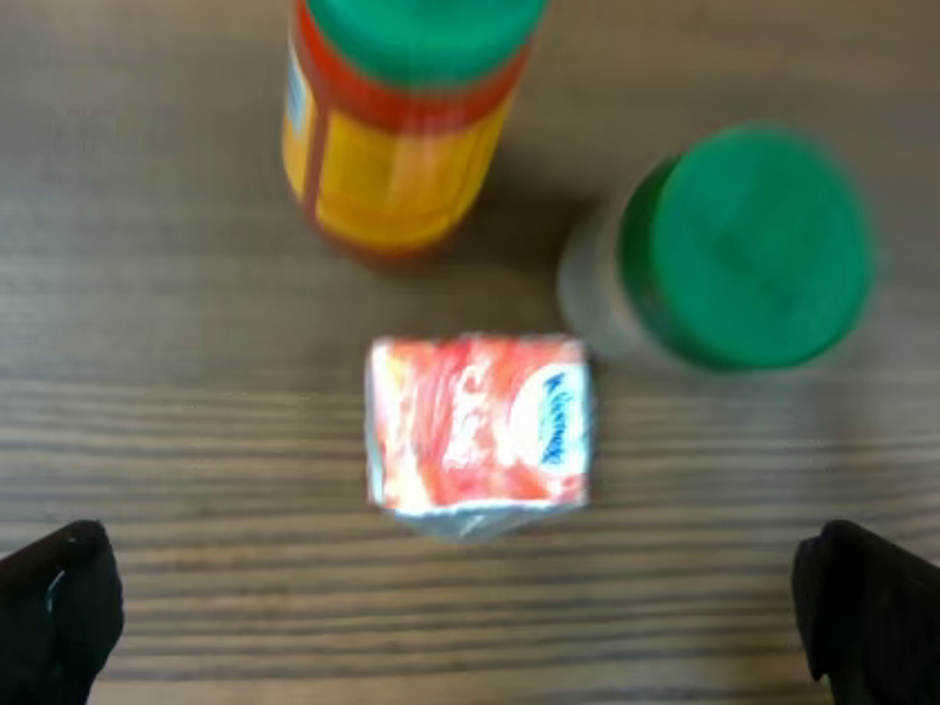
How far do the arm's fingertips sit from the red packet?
12.7 cm.

